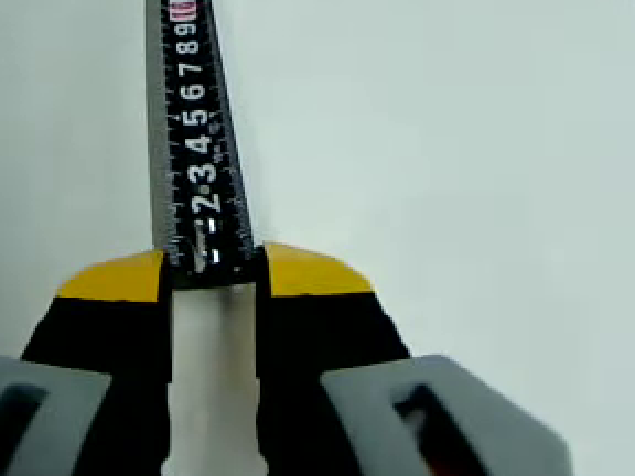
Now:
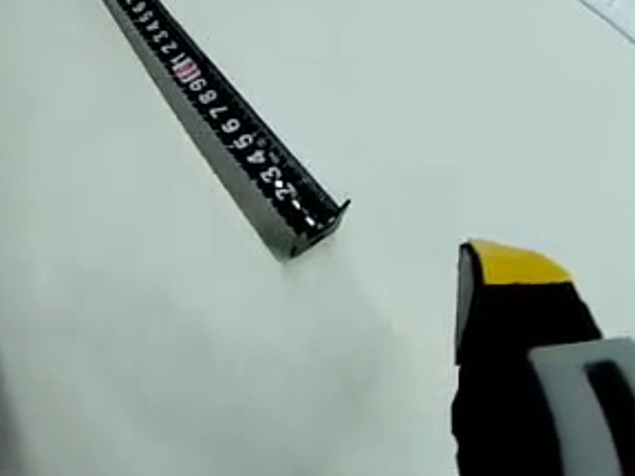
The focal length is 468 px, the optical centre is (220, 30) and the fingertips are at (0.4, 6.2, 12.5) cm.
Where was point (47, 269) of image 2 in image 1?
out of view
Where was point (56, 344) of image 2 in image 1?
out of view
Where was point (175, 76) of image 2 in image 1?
[166, 9]
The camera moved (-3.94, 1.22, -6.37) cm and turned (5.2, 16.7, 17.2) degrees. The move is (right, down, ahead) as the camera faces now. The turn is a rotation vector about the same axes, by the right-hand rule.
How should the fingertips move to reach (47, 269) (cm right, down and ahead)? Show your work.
Match in image 1: out of view, so can't triangulate
Depth by eye ~ 15.6 cm
Right of the camera ~ -6.7 cm
Down from the camera ~ 9.3 cm
Offset = (right, down, depth) - fingertips = (-6.7, 9.3, 15.6) - (0.4, 6.2, 12.5) = (-7.1, 3.1, 3.1) cm
Is that point where the fingertips would close? no
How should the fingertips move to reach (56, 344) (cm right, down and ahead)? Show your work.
Match in image 1: out of view, so can't triangulate
Depth by eye ~ 13.3 cm
Right of the camera ~ -5.9 cm
Down from the camera ~ 11.3 cm
Offset = (right, down, depth) - fingertips = (-5.9, 11.3, 13.3) - (0.4, 6.2, 12.5) = (-6.3, 5.1, 0.8) cm
Is that point where the fingertips would close? no
